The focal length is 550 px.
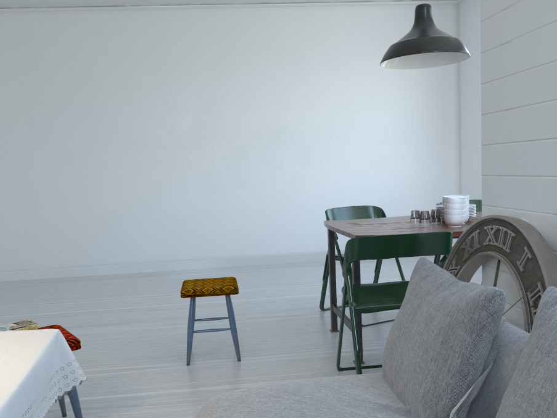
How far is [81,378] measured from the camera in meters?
2.37

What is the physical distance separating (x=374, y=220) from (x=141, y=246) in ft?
13.8

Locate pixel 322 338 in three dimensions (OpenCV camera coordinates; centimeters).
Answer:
(36, 105, 443)

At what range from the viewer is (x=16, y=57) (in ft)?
24.1

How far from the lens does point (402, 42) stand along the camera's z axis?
396 centimetres

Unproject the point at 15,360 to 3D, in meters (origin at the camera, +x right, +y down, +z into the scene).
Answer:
(-1.01, 0.58, 2.05)

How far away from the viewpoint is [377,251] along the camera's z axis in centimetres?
313

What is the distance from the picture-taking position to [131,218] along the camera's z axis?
7688 mm

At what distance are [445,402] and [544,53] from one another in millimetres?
1424

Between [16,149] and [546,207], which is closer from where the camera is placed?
[546,207]

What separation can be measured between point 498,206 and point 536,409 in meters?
1.42

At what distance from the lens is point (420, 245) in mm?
3136

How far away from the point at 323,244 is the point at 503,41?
571 cm

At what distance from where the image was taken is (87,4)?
732 cm

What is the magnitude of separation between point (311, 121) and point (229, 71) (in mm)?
1356

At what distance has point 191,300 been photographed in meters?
3.95

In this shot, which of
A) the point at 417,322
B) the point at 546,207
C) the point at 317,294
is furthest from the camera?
the point at 317,294

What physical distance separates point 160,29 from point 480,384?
6.99 metres

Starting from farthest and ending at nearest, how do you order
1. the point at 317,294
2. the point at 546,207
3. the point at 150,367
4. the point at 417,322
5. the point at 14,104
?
the point at 14,104 → the point at 317,294 → the point at 150,367 → the point at 546,207 → the point at 417,322

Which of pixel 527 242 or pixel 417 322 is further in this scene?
pixel 527 242

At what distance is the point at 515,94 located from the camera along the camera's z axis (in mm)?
2428

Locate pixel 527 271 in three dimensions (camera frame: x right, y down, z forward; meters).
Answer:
(1.00, 0.25, 2.22)
